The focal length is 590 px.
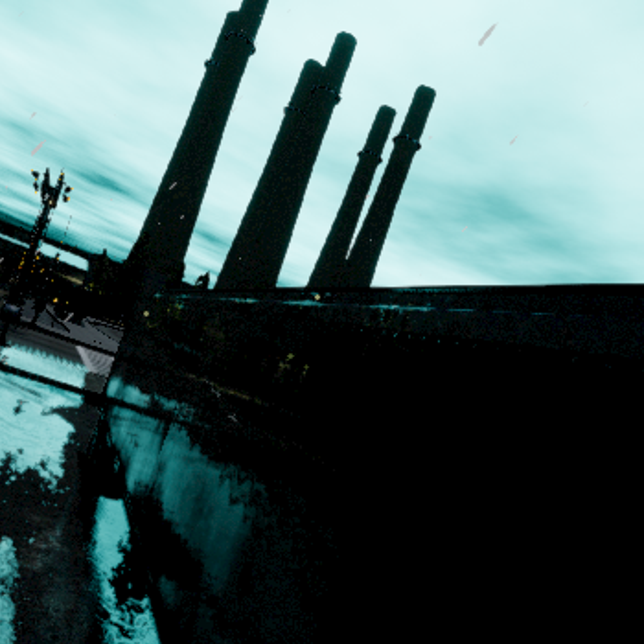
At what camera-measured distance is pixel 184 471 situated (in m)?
5.17

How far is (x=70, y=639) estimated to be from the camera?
5.62m

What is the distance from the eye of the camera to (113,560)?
792cm

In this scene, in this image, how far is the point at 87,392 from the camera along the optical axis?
19287 millimetres

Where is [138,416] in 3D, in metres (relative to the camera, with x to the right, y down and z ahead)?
(-2.69, 1.38, 8.09)

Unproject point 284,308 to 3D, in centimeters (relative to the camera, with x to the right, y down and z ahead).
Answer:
(-32, -8, 441)

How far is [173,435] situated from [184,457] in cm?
71

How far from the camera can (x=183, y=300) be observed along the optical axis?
808cm

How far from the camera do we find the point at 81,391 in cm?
1920

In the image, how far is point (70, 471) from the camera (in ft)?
36.8

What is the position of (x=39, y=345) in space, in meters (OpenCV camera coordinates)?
(-15.11, 1.28, 29.65)

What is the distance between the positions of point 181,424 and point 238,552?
8.40 feet

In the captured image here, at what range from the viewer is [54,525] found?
831 cm

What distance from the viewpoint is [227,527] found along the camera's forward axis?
12.6 ft

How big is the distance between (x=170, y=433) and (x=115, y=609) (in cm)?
247
